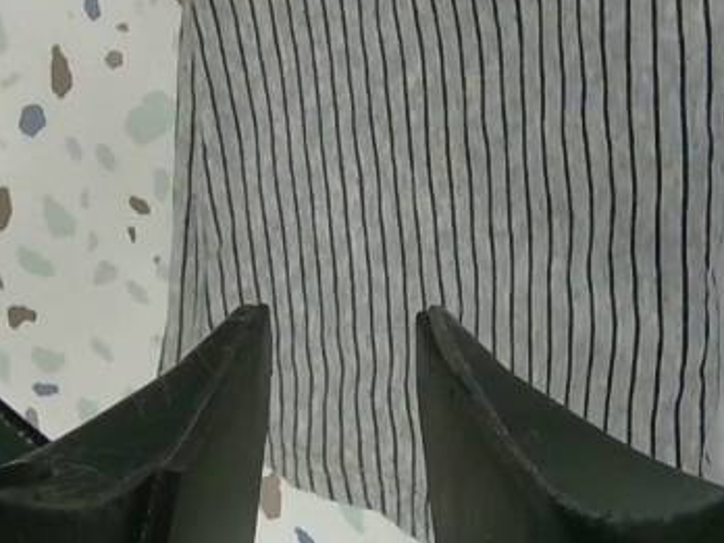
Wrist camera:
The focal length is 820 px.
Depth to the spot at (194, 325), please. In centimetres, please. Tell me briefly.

Depth: 30.5 centimetres.

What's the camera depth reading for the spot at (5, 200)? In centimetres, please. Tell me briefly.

Looks like 33.5 centimetres.

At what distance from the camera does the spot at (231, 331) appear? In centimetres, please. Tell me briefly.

Roughly 12.6 centimetres.

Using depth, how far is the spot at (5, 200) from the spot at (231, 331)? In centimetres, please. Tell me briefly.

approx 24.8 centimetres

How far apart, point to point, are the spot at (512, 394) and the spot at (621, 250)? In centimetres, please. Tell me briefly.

roughly 13.6 centimetres

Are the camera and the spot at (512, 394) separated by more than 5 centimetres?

yes

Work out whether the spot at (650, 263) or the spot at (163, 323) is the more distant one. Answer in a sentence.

The spot at (163, 323) is further.

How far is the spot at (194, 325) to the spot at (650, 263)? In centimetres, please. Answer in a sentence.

They're about 16.4 centimetres apart.

